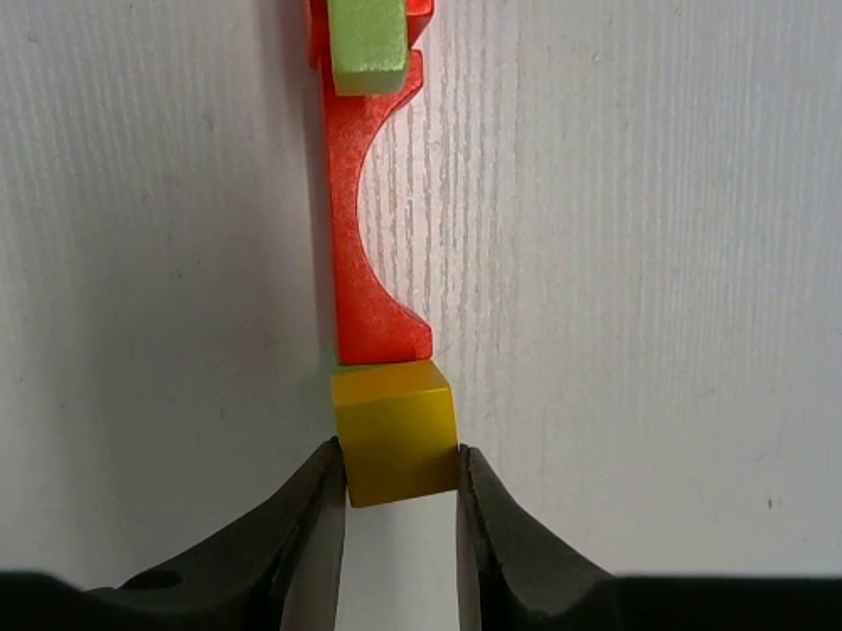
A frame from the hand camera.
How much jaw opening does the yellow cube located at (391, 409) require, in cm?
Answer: 2.5
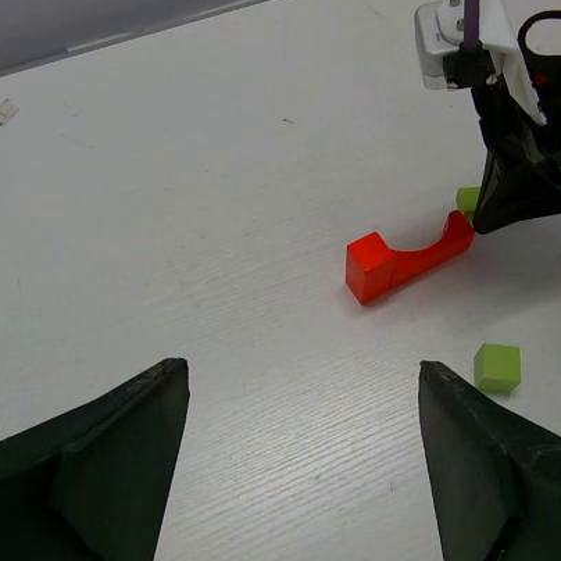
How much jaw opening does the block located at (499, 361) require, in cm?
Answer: 2.9
